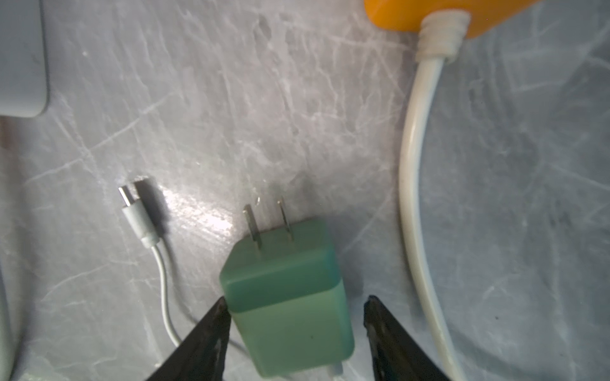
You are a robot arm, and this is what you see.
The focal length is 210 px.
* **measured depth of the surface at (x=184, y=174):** 9.0cm
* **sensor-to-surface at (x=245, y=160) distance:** 8.9cm
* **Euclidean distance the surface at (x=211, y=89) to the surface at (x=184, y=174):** 3.4cm
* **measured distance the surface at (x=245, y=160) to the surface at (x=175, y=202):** 3.5cm
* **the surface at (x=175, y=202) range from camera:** 9.2cm
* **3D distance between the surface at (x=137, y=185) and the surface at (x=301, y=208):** 7.0cm
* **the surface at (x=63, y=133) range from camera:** 8.6cm
